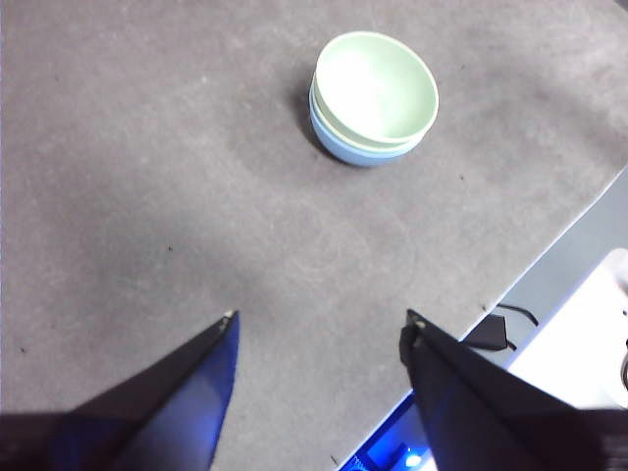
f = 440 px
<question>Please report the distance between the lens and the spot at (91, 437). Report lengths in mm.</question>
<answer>61 millimetres</answer>
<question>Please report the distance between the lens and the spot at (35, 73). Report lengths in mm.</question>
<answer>491 millimetres</answer>
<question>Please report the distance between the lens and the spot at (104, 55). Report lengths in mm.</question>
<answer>519 millimetres</answer>
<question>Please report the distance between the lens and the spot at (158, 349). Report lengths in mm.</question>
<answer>402 millimetres</answer>
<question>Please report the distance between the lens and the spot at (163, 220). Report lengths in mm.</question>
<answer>451 millimetres</answer>
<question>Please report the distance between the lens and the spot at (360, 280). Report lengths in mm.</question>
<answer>471 millimetres</answer>
